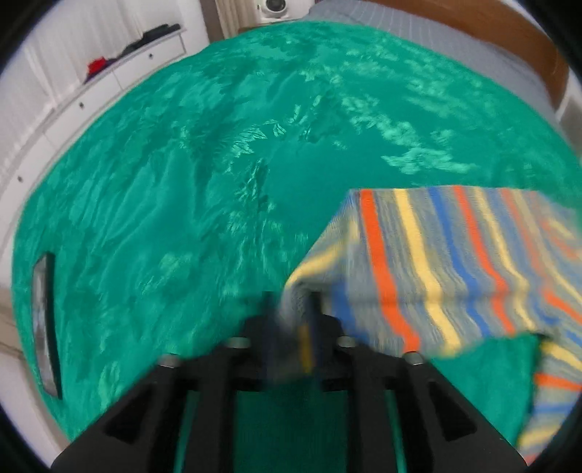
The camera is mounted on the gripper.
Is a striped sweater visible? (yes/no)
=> yes
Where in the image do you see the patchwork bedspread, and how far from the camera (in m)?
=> not in frame
